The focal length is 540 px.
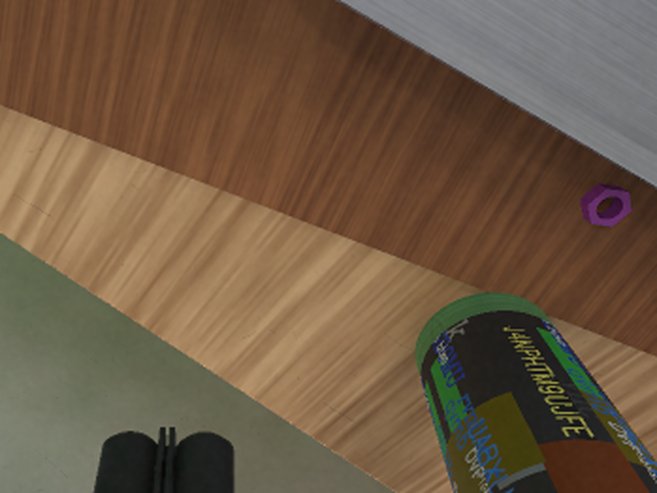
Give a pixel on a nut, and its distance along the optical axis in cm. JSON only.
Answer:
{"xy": [608, 215], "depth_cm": 21.8}

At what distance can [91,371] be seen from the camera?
465 mm

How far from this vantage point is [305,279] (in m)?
0.23

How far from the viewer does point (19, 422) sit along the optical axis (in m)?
0.37

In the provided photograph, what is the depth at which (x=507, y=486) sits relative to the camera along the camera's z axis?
15.1cm

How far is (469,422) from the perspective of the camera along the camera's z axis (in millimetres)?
178

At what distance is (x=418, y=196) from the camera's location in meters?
0.22

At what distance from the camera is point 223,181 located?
0.21 meters

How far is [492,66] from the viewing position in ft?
0.55
